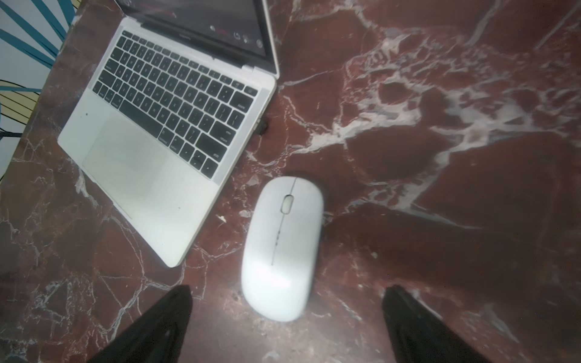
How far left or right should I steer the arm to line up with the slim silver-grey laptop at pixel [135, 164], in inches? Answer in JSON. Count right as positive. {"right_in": -7.5}
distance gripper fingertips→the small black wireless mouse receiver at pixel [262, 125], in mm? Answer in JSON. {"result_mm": 150}
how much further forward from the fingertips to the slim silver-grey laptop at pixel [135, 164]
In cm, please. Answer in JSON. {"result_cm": 17.3}
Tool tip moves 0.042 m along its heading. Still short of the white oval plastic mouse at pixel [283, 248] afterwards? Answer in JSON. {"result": true}
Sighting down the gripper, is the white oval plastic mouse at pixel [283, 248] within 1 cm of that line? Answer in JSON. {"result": false}
